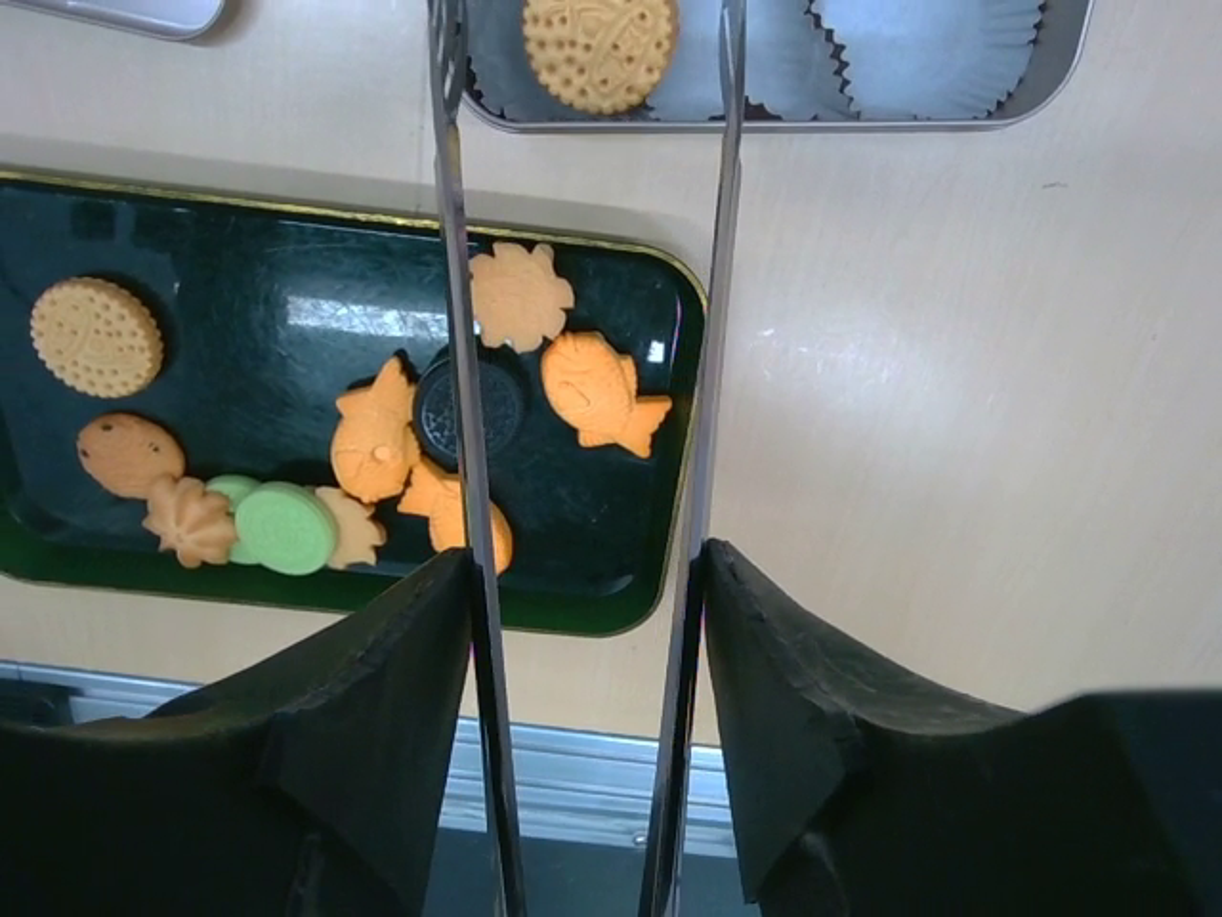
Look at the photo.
<question>If you covered the right half of this photo with your hand, would most of the green cookie near (287, 526) still be visible?</question>
<answer>yes</answer>
<question>Suppose a robot drags the green cookie near (287, 526) a little to the left. Relative to the image, is that away from the centre or toward the centre?</question>
<answer>away from the centre</answer>
